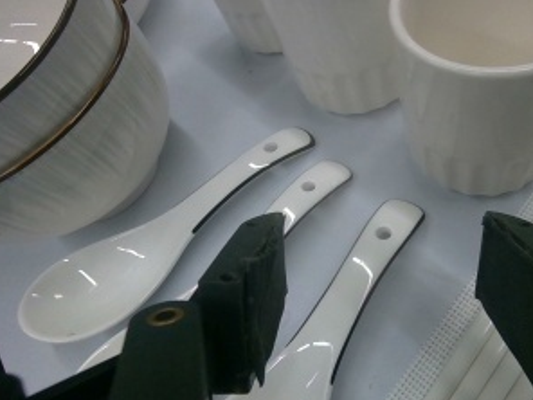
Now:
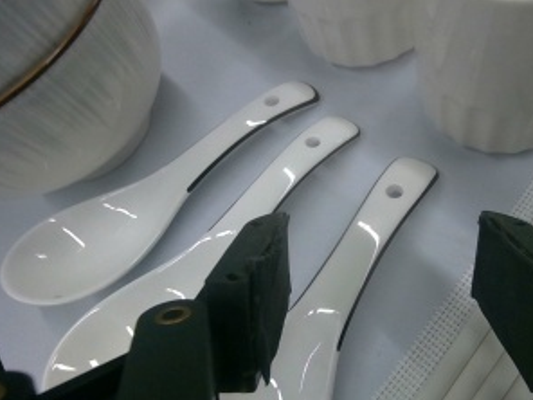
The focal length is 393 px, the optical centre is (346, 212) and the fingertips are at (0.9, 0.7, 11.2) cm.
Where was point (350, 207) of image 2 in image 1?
[344, 246]
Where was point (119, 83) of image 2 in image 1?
[130, 134]
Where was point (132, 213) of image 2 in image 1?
[140, 254]
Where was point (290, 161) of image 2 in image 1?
[289, 202]
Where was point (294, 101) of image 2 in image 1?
[292, 147]
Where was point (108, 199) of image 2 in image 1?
[118, 240]
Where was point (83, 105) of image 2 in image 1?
[97, 156]
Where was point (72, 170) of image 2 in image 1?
[86, 215]
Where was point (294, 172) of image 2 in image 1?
[293, 211]
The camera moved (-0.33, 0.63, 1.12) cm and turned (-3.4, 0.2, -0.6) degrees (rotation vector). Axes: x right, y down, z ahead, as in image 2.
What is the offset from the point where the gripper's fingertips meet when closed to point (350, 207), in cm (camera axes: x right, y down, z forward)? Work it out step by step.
In image 1: (344, 246)
Lens distortion: small
Corrected for the turn = (344, 246) rotated by (3.4, -0.2, 0.6) degrees = (342, 223)
Disparity in y = 223 − 207 = 16 px
Pixels from centre = 223 − 212 = 11 px
Depth = (focal length × move down − pixels from centre × move ahead) ÷ disparity = (393 × 0.63 − 11 × 1.12) ÷ 16 = (247.59 − 12.32) ÷ 16 = 235.27 ÷ 16 = 14.7 cm
Right of the camera = (x − centre x) × depth ÷ focal length = (350 − 346) × 14.7 ÷ 393 = 0.1 cm
Down from the camera = (y − centre y) × depth ÷ focal length = (207 − 212) × 14.7 ÷ 393 = -0.2 cm
From the fingertips = (right, down, depth) − fingertips = (0.1, -0.2, 14.7) − (0.9, 0.7, 11.2) = (-0.8, -0.9, 3.5) cm
Is that point where the fingertips would close? no
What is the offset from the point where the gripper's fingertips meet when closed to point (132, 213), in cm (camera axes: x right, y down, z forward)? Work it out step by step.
In image 1: (140, 254)
Lens distortion: small, but the point shifts too little to triangulate reliably
Estimated depth ≈ 14.9 cm
Right of the camera = (x − centre x) × depth ÷ focal length = (132 − 346) × 14.9 ÷ 393 = -8.1 cm
Down from the camera = (y − centre y) × depth ÷ focal length = (213 − 212) × 14.9 ÷ 393 = 0.0 cm
From the fingertips = (right, down, depth) − fingertips = (-8.1, 0.0, 14.9) − (0.9, 0.7, 11.2) = (-9.0, -0.7, 3.7) cm
Is that point where the fingertips would close? no
